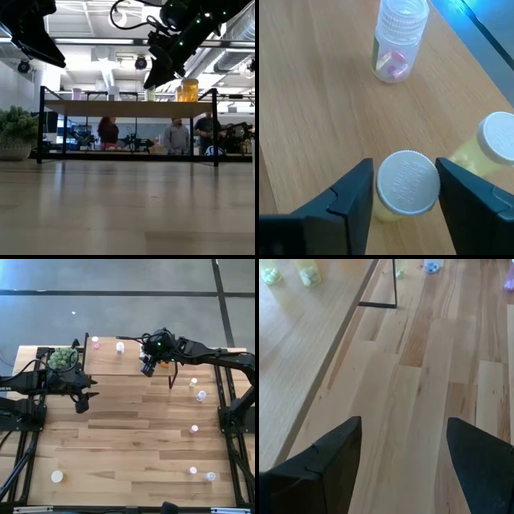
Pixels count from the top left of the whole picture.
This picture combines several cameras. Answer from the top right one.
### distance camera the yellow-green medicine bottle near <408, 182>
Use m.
0.093 metres or so.

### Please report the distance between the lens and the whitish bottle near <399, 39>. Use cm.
15.2 centimetres.

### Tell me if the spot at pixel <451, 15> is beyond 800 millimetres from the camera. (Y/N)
Y.

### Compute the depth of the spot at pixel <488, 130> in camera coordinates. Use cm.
It's about 10.8 centimetres away.

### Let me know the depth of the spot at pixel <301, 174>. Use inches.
5.8 inches.

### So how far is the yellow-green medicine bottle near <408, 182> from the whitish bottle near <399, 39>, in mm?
Looks like 100 millimetres.

